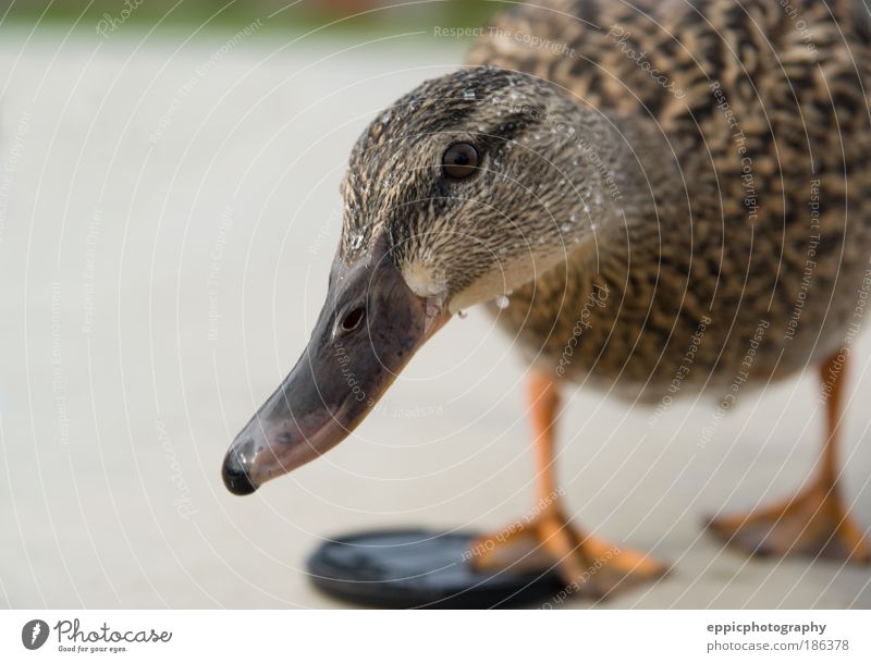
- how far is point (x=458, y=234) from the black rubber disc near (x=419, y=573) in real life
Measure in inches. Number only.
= 5.2
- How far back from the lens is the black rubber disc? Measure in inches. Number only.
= 17.6
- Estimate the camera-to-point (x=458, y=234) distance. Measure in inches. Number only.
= 13.5
